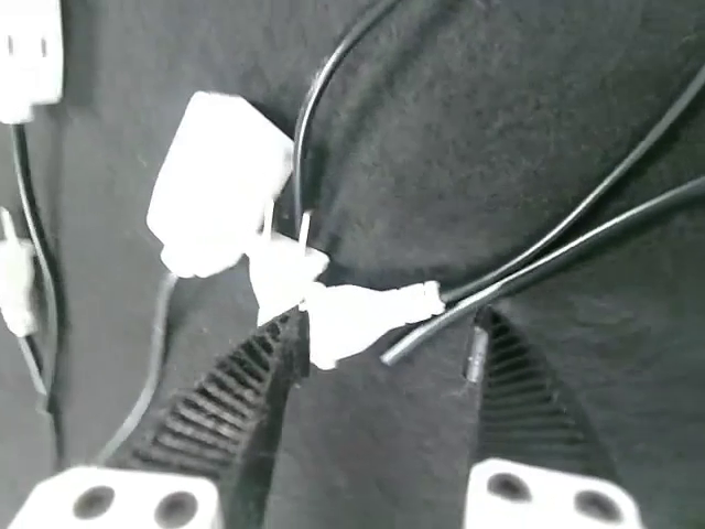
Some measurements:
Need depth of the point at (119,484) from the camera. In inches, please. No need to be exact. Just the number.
3
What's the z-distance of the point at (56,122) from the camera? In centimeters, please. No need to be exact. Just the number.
20
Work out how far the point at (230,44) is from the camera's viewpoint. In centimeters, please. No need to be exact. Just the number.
15
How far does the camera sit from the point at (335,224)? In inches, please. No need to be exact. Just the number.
6
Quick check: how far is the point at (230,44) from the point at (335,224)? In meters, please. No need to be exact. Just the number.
0.06
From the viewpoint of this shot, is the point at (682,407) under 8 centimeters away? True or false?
False.
